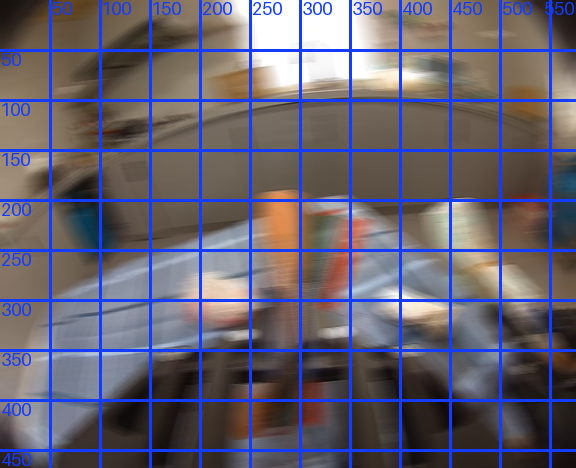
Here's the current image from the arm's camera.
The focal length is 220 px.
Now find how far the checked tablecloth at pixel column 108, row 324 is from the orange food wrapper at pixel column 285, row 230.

42.8 cm

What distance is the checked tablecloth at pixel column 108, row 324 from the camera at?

30.4 cm

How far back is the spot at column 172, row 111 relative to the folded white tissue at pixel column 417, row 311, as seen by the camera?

124.6 cm

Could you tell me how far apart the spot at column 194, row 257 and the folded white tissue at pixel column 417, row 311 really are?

41.5 cm

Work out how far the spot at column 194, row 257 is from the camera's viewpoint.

43.5 cm

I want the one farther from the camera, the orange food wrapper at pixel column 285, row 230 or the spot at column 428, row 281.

The spot at column 428, row 281

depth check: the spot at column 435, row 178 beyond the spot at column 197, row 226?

No

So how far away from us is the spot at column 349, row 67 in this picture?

123.5 cm

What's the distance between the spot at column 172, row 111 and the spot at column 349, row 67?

144.4 cm

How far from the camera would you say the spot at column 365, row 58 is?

117.4 cm

